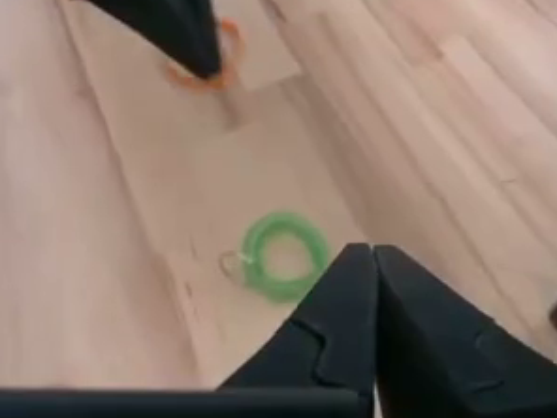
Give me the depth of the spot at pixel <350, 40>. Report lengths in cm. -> 42.8 centimeters or so.
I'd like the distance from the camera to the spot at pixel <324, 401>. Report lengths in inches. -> Estimated at 1.4 inches.
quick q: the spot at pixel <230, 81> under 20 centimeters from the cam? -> No
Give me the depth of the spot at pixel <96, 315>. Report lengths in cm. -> I'd say 33.3 centimeters.
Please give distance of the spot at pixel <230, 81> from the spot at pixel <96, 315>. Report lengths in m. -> It comes to 0.175 meters.
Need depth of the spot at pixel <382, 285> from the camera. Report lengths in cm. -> Its depth is about 8.8 centimeters.
